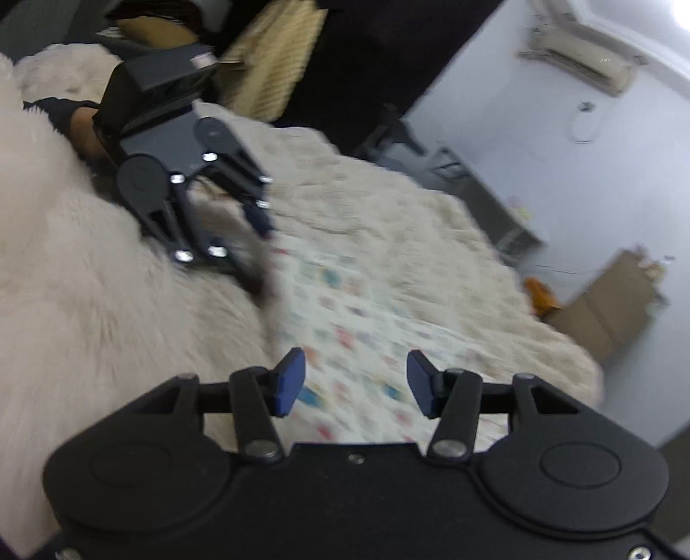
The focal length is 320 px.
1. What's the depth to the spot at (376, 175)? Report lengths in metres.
1.075 metres
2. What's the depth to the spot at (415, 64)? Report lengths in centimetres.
179.6 centimetres
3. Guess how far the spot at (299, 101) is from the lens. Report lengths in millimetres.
1715 millimetres
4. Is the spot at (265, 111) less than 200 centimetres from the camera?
yes
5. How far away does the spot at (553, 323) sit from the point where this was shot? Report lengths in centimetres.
142.9 centimetres
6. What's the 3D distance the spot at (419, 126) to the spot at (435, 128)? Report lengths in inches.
6.6 inches
